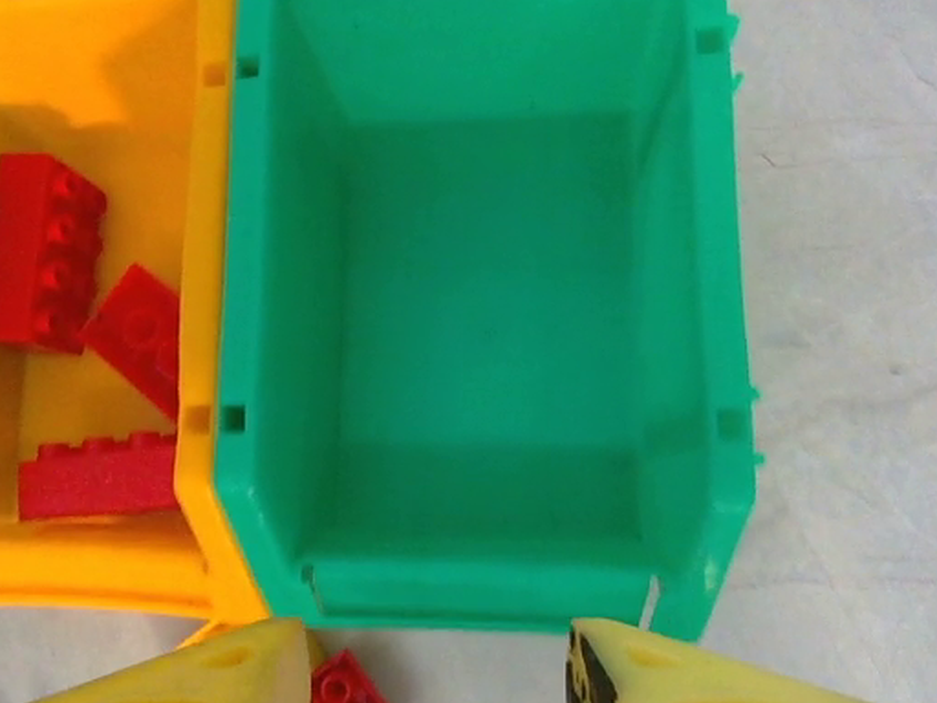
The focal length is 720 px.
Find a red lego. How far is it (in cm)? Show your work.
Location: (37, 277)
Endpoints: (29, 346), (54, 159)
Size in pixels = sqrt((54 - 29)^2 + (346 - 159)^2) = 189 px
True size: about 6.4 cm
Depth = focal length * true size / size in pixels = 720 * 6.4 / 189 = 24.4 cm
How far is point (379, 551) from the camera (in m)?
0.204
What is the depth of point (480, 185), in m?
0.249
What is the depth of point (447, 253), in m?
0.247
